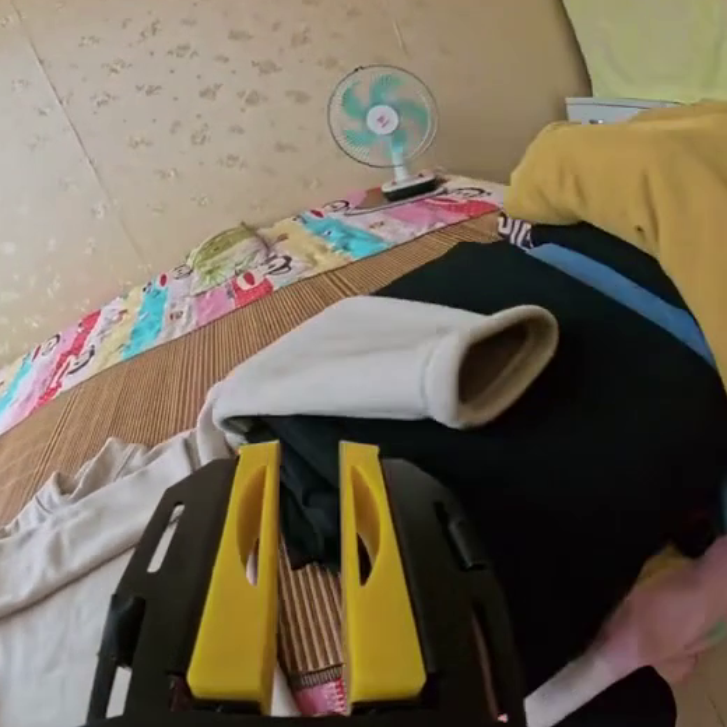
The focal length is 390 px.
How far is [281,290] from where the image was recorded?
115.3cm

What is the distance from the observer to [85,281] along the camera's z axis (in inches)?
66.75

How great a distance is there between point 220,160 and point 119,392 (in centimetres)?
135.8

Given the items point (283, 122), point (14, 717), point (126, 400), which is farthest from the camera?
point (283, 122)

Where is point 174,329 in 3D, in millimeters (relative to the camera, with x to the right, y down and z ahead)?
(-611, -133, 1194)

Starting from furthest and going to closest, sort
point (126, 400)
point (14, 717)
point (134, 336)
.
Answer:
point (134, 336)
point (126, 400)
point (14, 717)

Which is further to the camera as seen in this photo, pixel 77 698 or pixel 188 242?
pixel 188 242

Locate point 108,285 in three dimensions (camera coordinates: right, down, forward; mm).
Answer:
(-1283, -465, 1754)

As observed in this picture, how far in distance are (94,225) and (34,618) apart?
186.6cm

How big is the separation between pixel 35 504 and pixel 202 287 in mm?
1074

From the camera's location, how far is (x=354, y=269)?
114.8cm

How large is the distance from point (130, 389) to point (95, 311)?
4.058 ft

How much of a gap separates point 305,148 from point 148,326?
1.20 m

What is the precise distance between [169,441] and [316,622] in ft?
1.53

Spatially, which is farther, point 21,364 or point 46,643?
point 21,364

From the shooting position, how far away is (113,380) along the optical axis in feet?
3.16

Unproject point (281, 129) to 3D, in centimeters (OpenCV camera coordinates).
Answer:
(-34.8, -116.8, 176.7)

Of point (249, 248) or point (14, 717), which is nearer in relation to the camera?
point (14, 717)

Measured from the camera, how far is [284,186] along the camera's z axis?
1.89m

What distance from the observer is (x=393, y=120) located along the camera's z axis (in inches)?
62.01

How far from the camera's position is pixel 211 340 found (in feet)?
3.27

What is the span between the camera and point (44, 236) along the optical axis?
1.52m

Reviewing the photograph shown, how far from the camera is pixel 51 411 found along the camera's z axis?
95.3 centimetres
